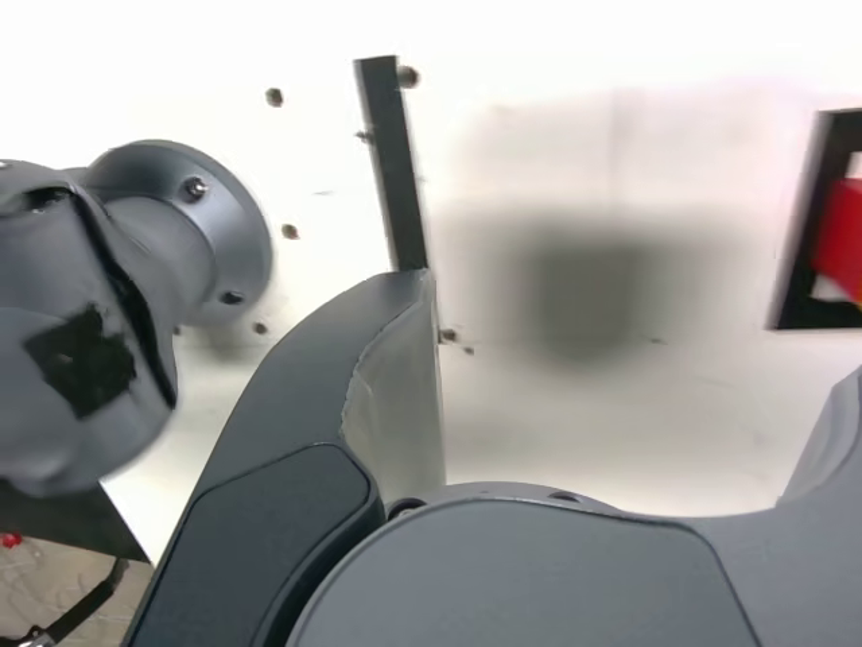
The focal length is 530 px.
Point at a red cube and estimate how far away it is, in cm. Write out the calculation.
Position in the image: (841, 244)
Edges: (837, 182), (837, 286)
Size in the image = 286 - 182 = 104 px
Physical size: about 4.5 cm
Depth = focal length * physical size / size in the image = 530 * 4.5 / 104 = 22.9 cm
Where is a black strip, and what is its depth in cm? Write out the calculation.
Position in the image: (392, 163)
Edges: (373, 167), (410, 161)
Size in the image = sqrt((410 - 373)^2 + (167 - 161)^2) = 37 px
Physical size: about 1.8 cm
Depth = focal length * physical size / size in the image = 530 * 1.8 / 37 = 25.8 cm
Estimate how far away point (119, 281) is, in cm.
20.8
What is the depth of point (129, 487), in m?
0.430
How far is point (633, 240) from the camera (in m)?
0.253
